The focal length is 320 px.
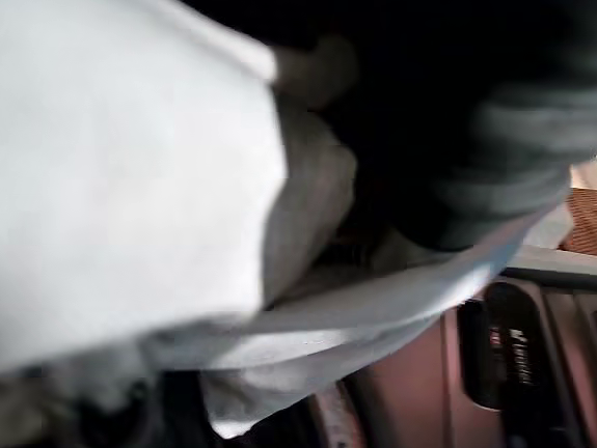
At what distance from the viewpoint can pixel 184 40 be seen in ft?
0.246

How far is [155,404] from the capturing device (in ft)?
0.227

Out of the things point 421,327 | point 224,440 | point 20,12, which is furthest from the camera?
point 224,440

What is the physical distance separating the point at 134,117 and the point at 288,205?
0.037 meters

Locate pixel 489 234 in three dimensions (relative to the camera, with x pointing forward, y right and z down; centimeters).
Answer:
(8.4, 5.1, 0.3)

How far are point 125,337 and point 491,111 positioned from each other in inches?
3.28

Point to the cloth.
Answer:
(110, 157)

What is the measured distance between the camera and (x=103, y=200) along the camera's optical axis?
71mm

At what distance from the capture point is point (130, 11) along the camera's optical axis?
2.76 inches

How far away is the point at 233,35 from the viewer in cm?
6.8

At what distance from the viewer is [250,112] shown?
73mm

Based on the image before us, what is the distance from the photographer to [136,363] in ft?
0.216

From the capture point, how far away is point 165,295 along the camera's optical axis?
2.61 inches

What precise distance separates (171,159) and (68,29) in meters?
0.028

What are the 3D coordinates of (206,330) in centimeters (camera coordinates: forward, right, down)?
(7.4, -2.1, 2.5)

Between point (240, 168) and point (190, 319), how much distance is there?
3.5 cm

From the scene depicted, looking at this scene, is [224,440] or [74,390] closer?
[74,390]

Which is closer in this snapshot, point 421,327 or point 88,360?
point 88,360
